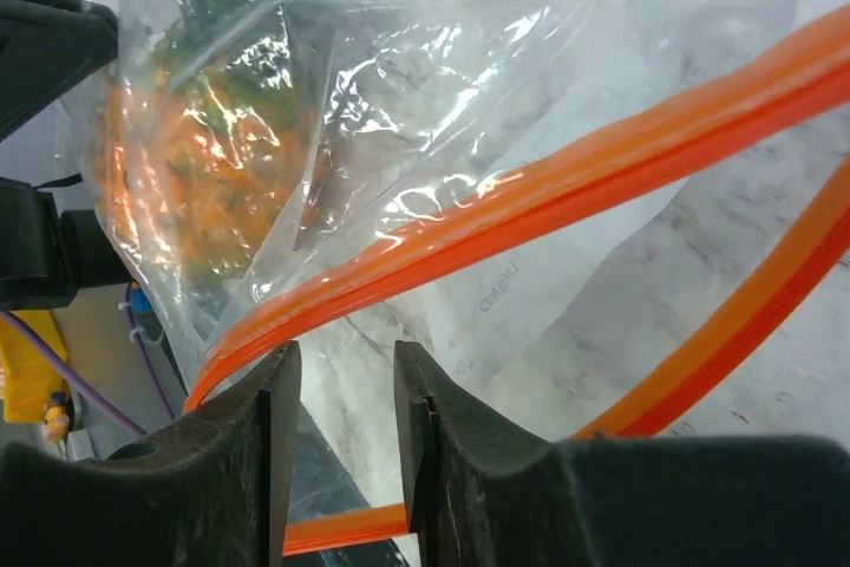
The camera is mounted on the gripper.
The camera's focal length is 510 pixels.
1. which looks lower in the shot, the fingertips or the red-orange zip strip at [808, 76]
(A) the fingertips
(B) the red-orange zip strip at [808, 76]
(A)
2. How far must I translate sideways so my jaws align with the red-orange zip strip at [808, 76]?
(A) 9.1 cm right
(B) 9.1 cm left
(A)
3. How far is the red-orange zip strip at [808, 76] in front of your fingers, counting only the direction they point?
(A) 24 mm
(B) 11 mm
(B)
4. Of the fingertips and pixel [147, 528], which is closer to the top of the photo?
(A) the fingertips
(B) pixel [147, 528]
(A)
